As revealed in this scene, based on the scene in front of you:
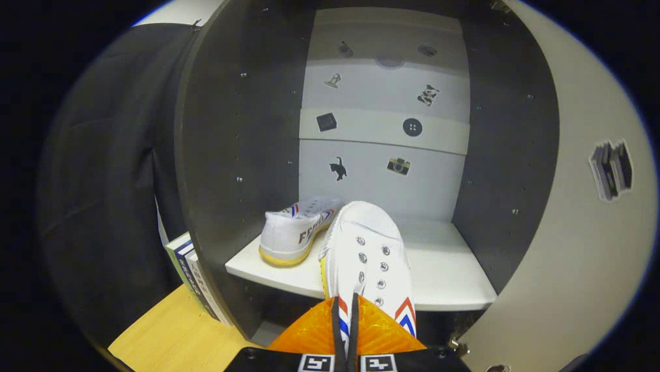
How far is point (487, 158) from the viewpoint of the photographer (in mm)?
263

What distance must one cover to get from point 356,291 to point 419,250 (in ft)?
0.604

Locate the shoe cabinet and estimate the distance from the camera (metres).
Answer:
(233, 151), 0.242 metres

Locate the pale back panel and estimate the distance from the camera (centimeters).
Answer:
(383,183), 40.9 centimeters

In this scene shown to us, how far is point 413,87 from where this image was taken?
1.163ft

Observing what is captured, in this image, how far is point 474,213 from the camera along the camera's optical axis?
29.0 centimetres

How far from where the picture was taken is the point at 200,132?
0.186 metres

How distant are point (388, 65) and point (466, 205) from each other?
34.8 centimetres

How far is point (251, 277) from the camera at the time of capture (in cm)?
21.4

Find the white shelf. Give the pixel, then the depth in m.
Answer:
(448,269), 0.225 m

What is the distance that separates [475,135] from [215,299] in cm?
62.1

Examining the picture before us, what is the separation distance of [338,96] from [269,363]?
0.445m

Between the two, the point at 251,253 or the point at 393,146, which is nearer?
the point at 251,253

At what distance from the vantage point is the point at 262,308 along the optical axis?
307mm

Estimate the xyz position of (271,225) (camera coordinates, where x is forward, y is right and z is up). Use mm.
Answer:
(225, -65, -48)

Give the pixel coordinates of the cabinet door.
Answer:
(578, 230)

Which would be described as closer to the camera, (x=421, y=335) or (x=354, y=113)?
(x=421, y=335)

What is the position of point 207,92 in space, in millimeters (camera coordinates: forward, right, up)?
(178, -131, 118)

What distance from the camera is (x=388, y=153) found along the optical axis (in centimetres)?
39.4

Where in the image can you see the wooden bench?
[174,353]

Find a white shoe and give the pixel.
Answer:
(365,256)

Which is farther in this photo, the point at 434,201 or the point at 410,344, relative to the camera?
the point at 434,201

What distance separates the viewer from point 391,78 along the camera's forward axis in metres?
0.362
